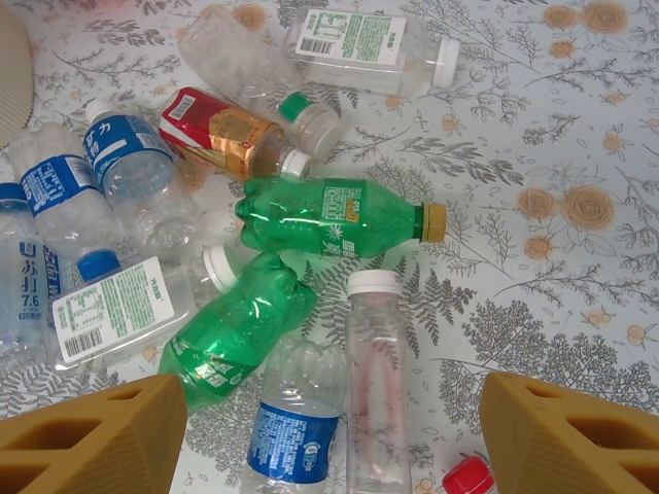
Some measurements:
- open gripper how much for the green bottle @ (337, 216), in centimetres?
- Around 5.6 cm across.
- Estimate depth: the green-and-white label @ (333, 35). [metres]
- About 0.367 m.
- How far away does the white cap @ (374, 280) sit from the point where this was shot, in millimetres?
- About 285 mm from the camera.
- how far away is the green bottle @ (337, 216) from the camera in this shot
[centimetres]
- It's 29.4 cm away.
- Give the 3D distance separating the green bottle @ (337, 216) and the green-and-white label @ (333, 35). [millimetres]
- It's about 185 mm.
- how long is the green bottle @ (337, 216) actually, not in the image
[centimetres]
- Looks like 15.8 cm.
